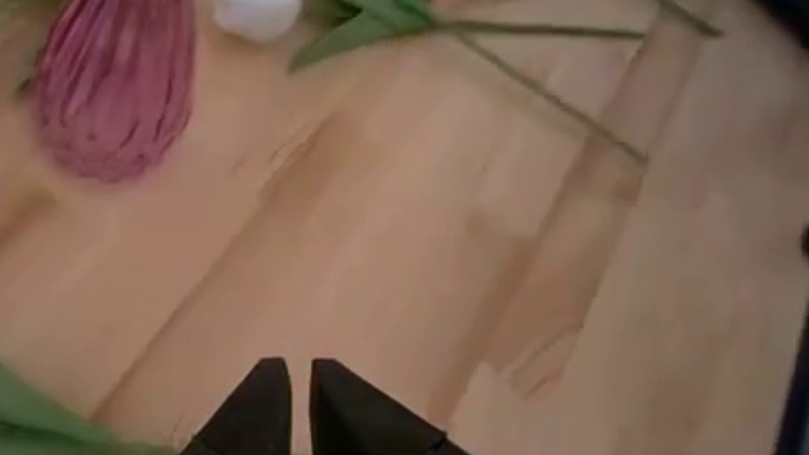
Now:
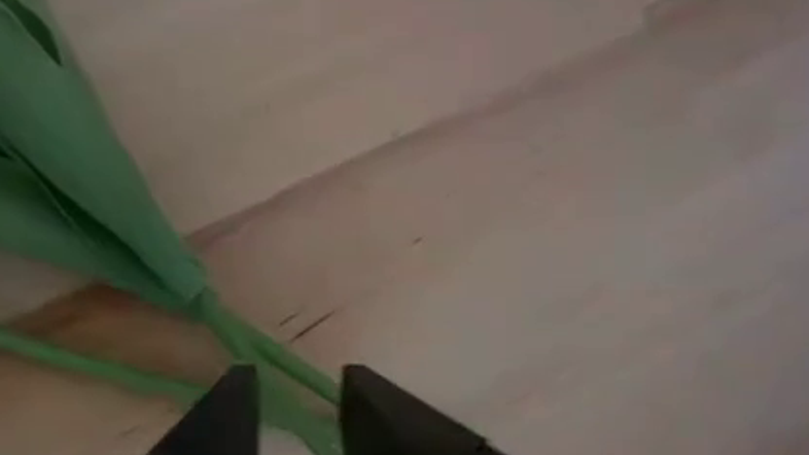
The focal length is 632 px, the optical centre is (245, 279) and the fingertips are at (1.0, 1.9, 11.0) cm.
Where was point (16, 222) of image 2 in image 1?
[6, 446]
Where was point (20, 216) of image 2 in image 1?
[7, 442]
